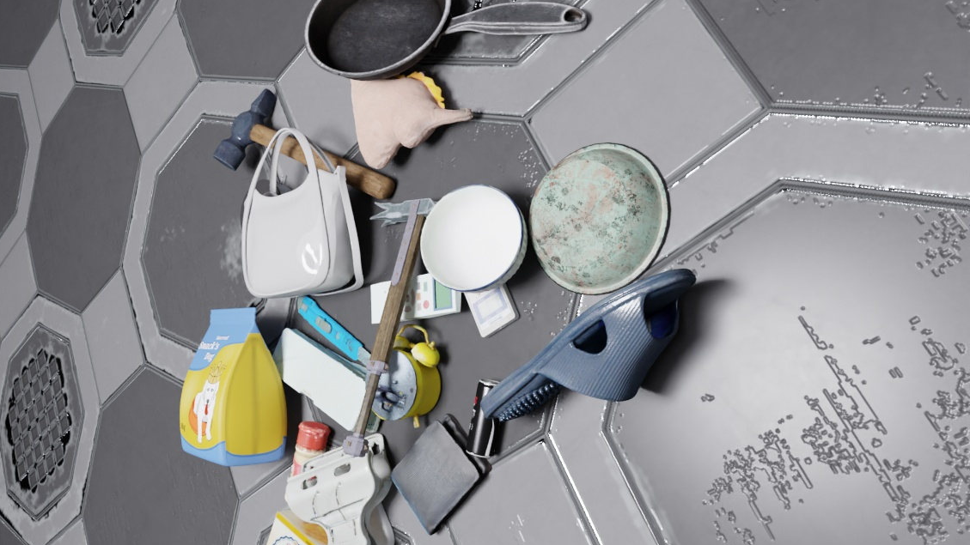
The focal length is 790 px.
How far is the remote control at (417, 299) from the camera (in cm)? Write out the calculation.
Edges: (370, 305), (461, 293)
Real span across the view: about 11.1 cm
Apparent span = sqrt((461 - 370)^2 + (305 - 293)^2) = 92 px
Distance = focal length * real span / apparent span = 790 * 11.1 / 92 = 95.3 cm
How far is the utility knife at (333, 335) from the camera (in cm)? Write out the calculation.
Edges: (297, 299), (367, 363)
Real span across the view: about 12.6 cm
Apparent span = sqrt((367 - 297)^2 + (363 - 299)^2) = 95 px
Distance = focal length * real span / apparent span = 790 * 12.6 / 95 = 104.8 cm
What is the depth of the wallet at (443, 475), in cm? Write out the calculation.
Edges: (450, 415), (430, 534)
Real span across the view: about 13.9 cm
Apparent span = sqrt((450 - 430)^2 + (534 - 415)^2) = 121 px
Distance = focal length * real span / apparent span = 790 * 13.9 / 121 = 90.8 cm
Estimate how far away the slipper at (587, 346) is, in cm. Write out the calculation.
Edges: (505, 420), (687, 269)
Real span across the view: about 22.6 cm
Apparent span = sqrt((687 - 505)^2 + (420 - 269)^2) = 236 px
Distance = focal length * real span / apparent span = 790 * 22.6 / 236 = 75.7 cm
